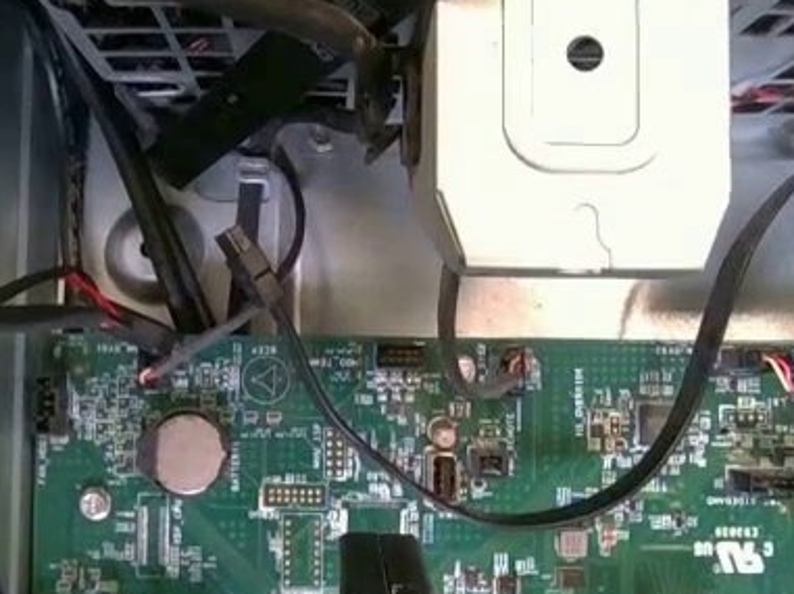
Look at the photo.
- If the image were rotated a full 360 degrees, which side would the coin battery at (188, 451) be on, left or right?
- left
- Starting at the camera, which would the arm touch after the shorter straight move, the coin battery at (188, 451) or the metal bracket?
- the metal bracket
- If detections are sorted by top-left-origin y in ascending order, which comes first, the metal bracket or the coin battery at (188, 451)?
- the metal bracket
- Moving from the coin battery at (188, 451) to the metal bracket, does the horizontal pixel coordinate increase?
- yes
